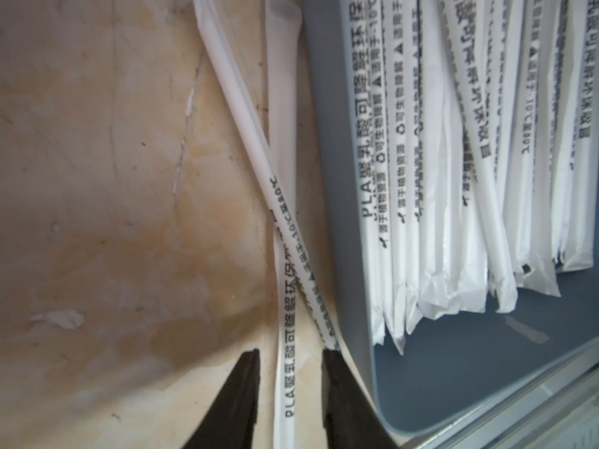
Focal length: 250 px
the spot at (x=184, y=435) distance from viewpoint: 4.6 in.
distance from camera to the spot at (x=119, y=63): 3.2 in.
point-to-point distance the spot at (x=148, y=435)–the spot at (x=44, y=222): 3.8 in.
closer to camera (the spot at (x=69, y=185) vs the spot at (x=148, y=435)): The spot at (x=69, y=185).
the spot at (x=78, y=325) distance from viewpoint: 3.7 in.
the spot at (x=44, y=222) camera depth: 3.3 in.
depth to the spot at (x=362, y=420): 2.5 in.
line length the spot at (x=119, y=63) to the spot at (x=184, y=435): 5.8 in.
